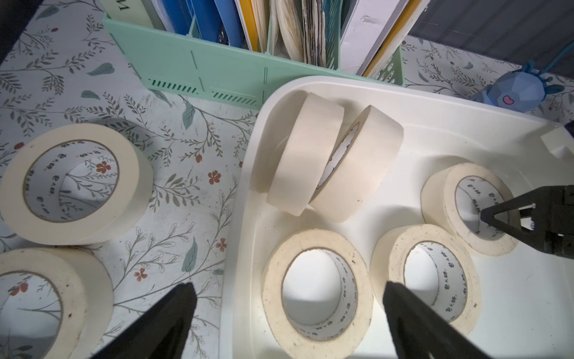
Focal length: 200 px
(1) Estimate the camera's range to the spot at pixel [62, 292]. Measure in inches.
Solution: 6.8
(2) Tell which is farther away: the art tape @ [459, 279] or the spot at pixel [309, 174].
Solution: art tape @ [459, 279]
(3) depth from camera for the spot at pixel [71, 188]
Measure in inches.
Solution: 9.0
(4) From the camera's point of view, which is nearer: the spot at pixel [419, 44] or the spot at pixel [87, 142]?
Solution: spot at pixel [87, 142]
